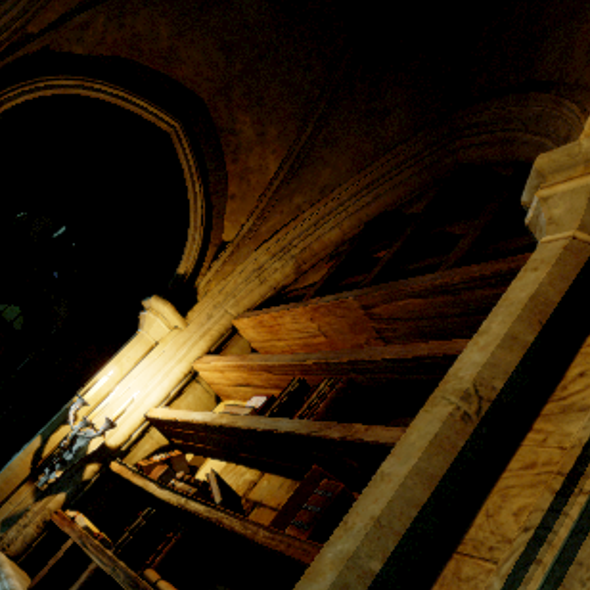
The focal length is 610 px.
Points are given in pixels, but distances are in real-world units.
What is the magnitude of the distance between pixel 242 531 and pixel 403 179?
3.42m

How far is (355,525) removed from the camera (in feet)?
4.99

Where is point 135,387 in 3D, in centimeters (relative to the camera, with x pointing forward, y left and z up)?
(505, 139, -80)

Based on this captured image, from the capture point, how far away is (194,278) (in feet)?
18.6

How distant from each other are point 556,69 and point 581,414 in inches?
118

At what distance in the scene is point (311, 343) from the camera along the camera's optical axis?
4817 millimetres

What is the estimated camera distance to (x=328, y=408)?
323cm

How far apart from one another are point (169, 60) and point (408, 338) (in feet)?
11.8

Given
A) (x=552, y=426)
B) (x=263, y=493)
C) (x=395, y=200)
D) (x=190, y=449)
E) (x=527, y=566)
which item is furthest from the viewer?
(x=395, y=200)

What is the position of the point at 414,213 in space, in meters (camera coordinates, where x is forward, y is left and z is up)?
(5.34, -0.94, 0.64)

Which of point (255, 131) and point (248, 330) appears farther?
point (255, 131)

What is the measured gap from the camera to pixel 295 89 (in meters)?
5.96

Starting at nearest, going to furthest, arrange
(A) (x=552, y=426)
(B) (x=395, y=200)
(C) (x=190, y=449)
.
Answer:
(A) (x=552, y=426), (C) (x=190, y=449), (B) (x=395, y=200)

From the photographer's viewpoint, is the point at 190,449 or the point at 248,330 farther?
the point at 248,330

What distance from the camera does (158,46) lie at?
18.8ft

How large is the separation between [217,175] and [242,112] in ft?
2.13

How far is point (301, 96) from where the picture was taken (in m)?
5.95

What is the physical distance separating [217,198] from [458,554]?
485cm

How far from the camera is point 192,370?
5.20m

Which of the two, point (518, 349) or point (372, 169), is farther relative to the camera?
point (372, 169)

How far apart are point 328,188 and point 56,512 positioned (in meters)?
3.56

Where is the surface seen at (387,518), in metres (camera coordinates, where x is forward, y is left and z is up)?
(1.50, -0.22, -0.55)

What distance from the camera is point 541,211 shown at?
86.1 inches
